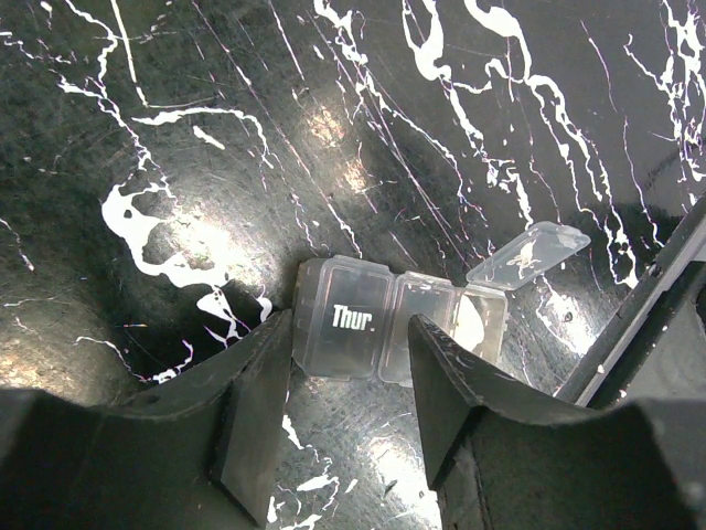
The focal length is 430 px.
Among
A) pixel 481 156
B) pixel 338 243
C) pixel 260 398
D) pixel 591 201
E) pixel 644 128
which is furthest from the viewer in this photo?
pixel 644 128

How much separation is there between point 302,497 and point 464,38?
0.199 meters

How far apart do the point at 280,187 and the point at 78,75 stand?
0.215 feet

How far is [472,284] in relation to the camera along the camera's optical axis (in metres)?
0.195

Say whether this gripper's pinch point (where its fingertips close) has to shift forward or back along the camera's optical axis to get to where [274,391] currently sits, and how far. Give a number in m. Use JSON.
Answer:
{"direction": "back", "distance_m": 0.028}

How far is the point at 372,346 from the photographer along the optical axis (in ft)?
0.472

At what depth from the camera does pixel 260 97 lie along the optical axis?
14.5 cm

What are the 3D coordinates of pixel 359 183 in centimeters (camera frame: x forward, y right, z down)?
(16.5, 0.2, -3.3)

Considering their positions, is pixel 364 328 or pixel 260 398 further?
pixel 364 328

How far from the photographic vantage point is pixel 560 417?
6.5 centimetres

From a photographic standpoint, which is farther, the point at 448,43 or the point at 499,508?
the point at 448,43

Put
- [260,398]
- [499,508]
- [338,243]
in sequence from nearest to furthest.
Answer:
1. [499,508]
2. [260,398]
3. [338,243]

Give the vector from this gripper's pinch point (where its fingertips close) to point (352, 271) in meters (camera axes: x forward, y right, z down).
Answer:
(-0.009, 0.001, -0.019)

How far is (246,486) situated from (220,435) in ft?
0.080

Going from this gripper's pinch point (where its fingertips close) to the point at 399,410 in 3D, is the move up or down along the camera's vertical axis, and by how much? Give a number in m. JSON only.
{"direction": "down", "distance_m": 0.040}

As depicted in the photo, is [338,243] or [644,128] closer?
[338,243]

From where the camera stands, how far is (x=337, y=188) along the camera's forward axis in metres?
0.160

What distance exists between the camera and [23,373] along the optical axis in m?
0.118

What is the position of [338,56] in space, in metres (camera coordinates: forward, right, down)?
(0.158, -0.006, -0.078)

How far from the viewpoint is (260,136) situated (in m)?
0.146

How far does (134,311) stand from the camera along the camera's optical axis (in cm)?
13.0

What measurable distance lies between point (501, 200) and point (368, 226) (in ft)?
0.238

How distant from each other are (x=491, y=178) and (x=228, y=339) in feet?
0.441

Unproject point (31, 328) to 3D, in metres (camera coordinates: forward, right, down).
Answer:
(0.118, -0.090, 0.017)

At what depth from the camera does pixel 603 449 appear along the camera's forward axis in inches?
1.59

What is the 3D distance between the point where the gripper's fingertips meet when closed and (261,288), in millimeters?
33

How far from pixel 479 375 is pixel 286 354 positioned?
6.8cm
